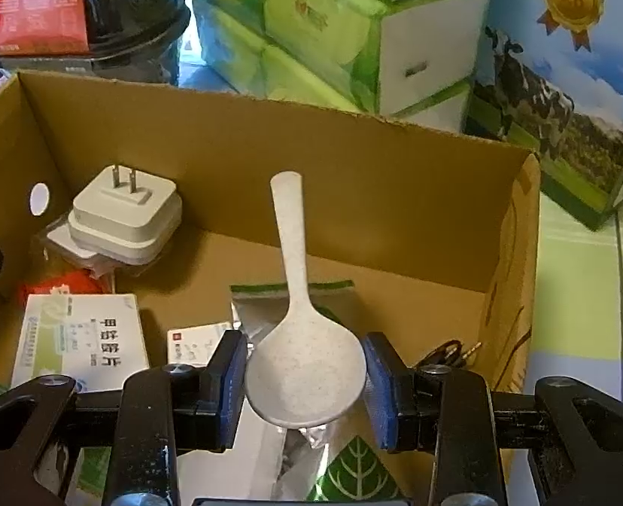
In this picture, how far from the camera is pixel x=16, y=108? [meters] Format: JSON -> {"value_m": 0.337}
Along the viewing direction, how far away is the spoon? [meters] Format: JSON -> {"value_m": 0.145}
